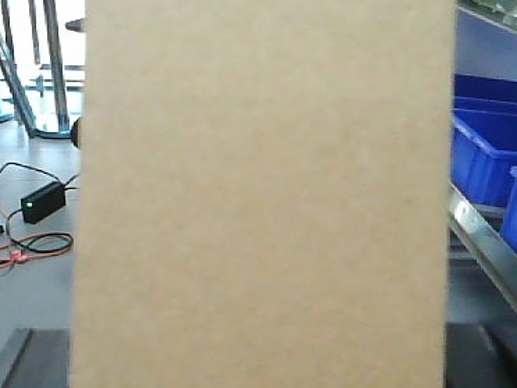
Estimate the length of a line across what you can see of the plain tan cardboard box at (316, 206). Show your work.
Physical size ≈ 4.5 cm
Endpoints: (79, 199), (446, 211)
Size in the image = √((446 − 79)² + (211 − 199)²) = 367 px
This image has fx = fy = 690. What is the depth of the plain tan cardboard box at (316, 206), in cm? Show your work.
Depth = focal length × physical size / size in the image = 690 × 4.5 / 367 = 8.5 cm
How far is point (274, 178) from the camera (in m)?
0.084
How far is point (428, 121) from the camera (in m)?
0.086
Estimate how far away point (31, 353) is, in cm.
9.5
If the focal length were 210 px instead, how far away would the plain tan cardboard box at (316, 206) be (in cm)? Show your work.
Depth = focal length × physical size / size in the image = 210 × 4.5 / 367 = 2.6 cm
